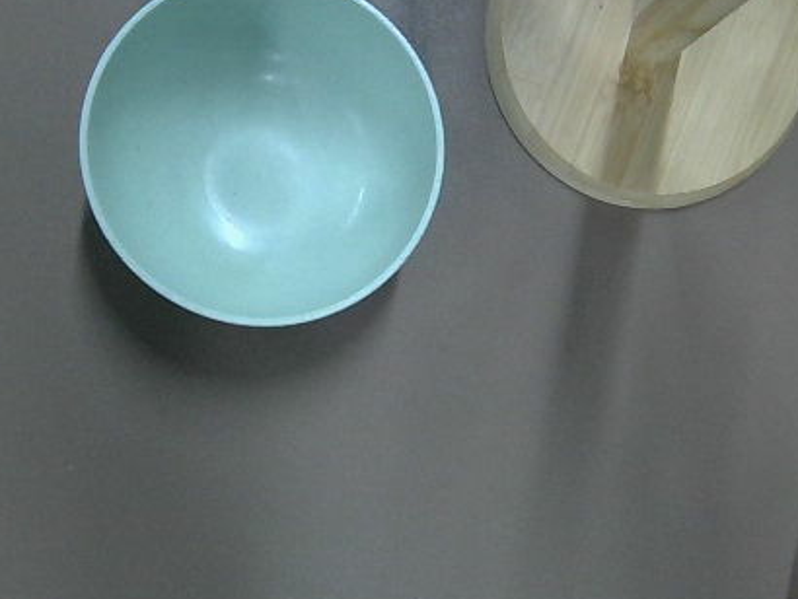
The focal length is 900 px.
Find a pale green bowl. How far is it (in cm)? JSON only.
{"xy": [261, 144], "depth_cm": 37.9}
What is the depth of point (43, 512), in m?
0.375
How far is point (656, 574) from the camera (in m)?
0.399
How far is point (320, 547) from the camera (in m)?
0.385
